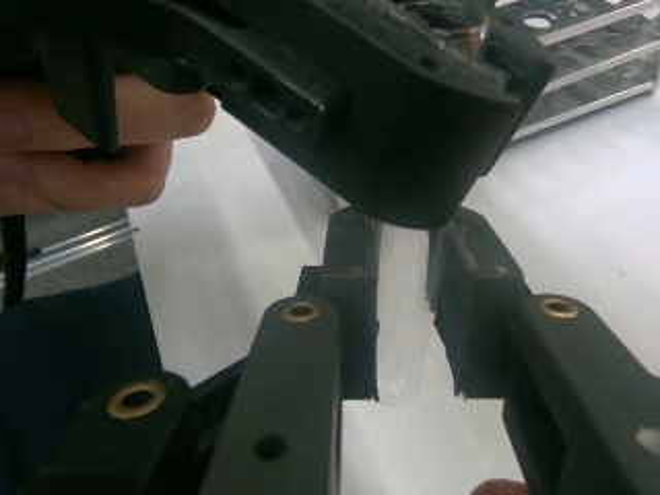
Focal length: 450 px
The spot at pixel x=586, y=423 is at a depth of 1.9 inches.
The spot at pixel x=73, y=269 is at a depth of 47.7 inches.
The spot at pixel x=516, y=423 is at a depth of 2.9 inches.
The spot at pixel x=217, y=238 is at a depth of 10.3 inches.
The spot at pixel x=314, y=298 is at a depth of 3.1 inches.
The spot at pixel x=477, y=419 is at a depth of 6.8 inches.
